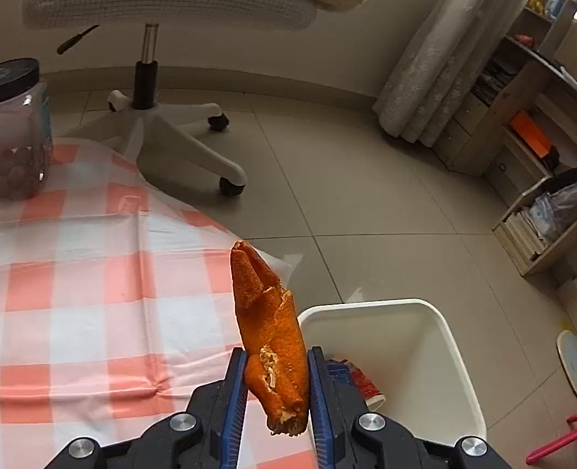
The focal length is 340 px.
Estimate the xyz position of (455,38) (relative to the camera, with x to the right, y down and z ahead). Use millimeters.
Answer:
(615, -748, 983)

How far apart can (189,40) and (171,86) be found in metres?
0.19

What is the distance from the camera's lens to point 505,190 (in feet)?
4.92

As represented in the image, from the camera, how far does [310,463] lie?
0.24m

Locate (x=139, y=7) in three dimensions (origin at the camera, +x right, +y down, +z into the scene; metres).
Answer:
(-0.179, -0.294, 0.320)

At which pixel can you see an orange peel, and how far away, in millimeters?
(271, 336), 105 millimeters

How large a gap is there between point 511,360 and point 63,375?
104.3 centimetres

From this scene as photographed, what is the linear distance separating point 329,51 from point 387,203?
69.8cm

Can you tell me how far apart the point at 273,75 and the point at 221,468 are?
4.561 feet

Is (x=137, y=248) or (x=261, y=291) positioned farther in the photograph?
(x=137, y=248)

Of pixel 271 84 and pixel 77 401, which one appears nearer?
pixel 77 401

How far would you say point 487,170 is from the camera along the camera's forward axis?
1590 millimetres

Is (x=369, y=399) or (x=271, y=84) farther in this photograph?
(x=271, y=84)

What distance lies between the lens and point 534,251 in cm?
104.4

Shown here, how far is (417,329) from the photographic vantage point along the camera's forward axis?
42.1cm

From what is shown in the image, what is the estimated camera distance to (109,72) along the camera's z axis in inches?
39.08

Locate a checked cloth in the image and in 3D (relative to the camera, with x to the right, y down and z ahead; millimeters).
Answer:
(12, 330), at (-259, 81, 226)

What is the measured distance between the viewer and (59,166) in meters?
0.38

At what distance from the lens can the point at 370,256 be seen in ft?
2.78
